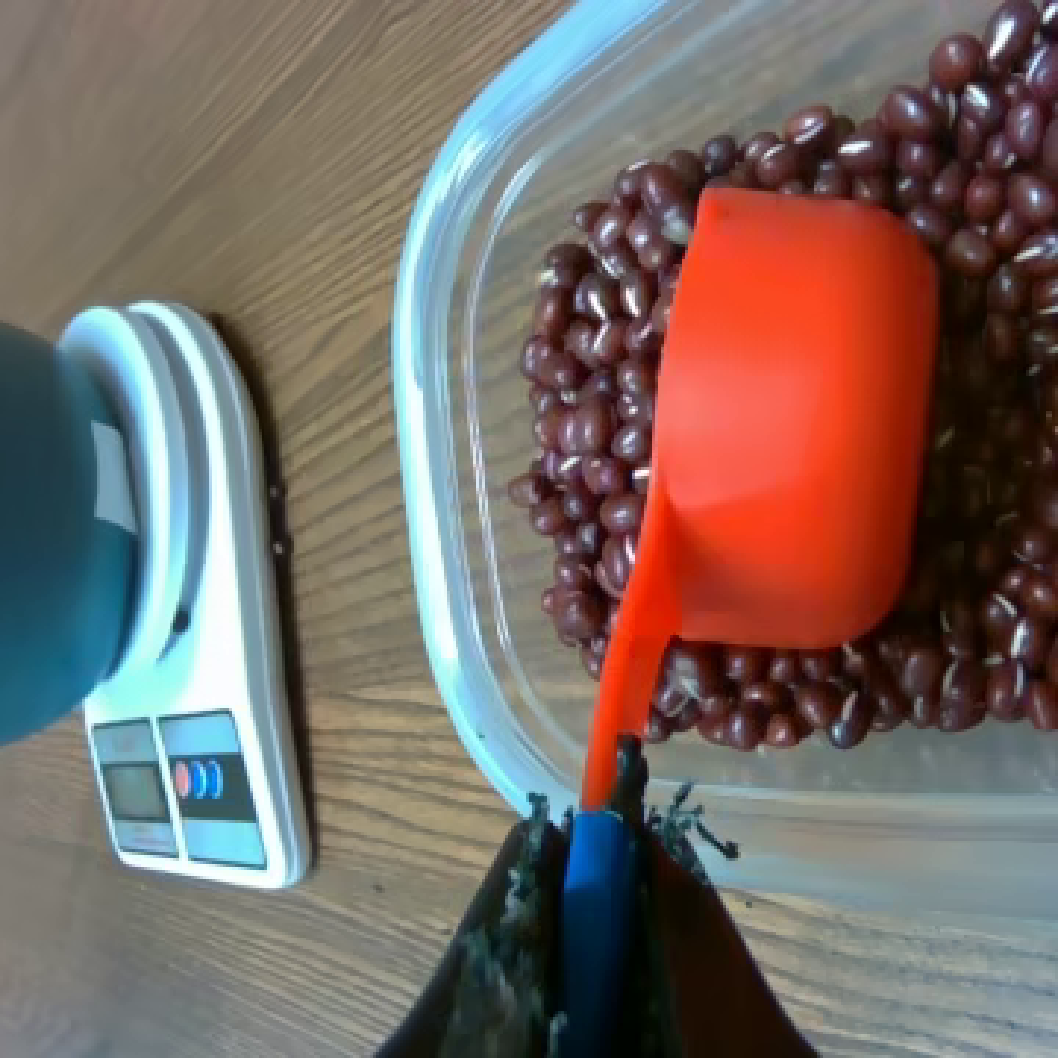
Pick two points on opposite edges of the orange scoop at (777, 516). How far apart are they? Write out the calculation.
Real size ≈ 3.2 cm
Edges: (648, 492), (908, 542)
Size in pixels = √((908 − 648)² + (542 − 492)²) = 265 px
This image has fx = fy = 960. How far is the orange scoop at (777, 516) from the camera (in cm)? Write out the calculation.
Distance = focal length × real size / size in pixels = 960 × 3.2 / 265 = 11.6 cm
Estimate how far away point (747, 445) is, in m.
0.11
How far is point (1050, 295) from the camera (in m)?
0.12
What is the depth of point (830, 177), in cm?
13.7
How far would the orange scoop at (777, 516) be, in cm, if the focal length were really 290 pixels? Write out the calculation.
Distance = focal length × real size / size in pixels = 290 × 3.2 / 265 = 3.5 cm
